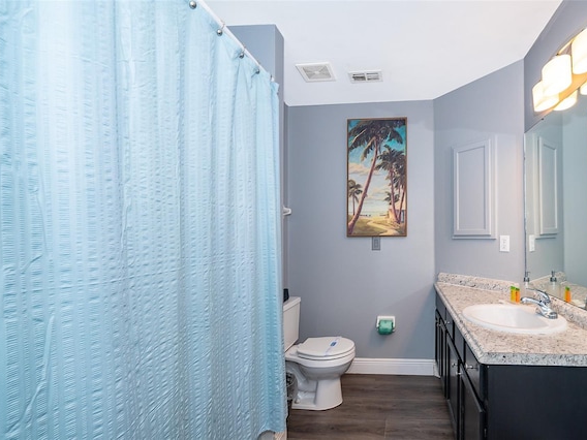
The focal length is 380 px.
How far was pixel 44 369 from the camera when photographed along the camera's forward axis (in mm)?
702

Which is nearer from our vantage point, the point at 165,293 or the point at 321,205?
the point at 165,293

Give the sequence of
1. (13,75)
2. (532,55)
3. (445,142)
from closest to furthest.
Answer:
(13,75), (532,55), (445,142)

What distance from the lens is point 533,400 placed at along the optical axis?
1.37 m

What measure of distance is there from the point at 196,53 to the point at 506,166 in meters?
2.18

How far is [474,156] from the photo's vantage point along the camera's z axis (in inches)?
108

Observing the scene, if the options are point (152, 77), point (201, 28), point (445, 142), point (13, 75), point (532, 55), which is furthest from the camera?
point (445, 142)

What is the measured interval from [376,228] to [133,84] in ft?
8.44

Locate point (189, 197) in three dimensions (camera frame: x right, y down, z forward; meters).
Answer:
(-0.33, -0.07, 1.20)

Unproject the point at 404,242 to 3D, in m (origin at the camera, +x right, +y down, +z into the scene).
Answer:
(0.94, 0.19, 3.20)

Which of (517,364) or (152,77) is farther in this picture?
(517,364)

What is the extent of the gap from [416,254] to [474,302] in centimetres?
92

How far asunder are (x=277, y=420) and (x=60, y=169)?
162cm

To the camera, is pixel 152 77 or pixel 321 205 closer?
pixel 152 77

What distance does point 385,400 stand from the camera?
2.75 metres

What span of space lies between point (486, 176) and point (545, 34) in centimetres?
91

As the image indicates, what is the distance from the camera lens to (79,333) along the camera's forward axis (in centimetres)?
76

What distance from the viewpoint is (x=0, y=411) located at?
0.63 metres

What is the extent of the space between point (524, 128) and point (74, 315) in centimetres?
268

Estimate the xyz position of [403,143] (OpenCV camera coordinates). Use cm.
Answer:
(93, -65, 319)

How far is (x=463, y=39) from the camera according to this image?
224 cm

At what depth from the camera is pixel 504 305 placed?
2.12m

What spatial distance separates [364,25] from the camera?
82.9 inches
